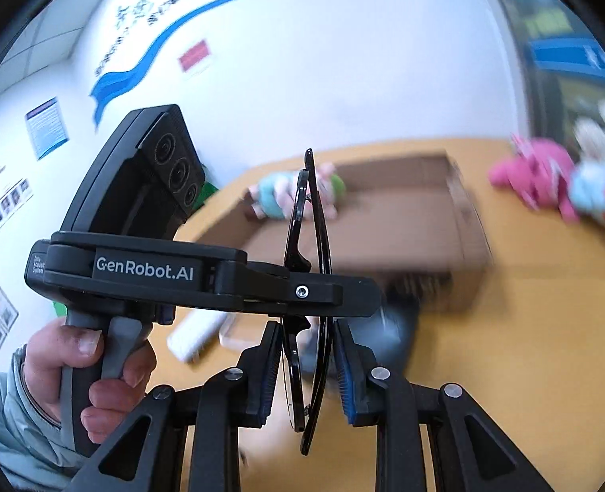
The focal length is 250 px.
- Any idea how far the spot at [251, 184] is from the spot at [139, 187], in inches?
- approx 33.8 inches
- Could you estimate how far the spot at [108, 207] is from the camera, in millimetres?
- 87 millimetres or so.
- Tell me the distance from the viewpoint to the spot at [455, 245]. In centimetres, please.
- 31.4 centimetres from the camera.
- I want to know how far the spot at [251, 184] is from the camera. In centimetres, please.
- Its depth is about 92.7 centimetres.
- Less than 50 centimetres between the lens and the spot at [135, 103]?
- No
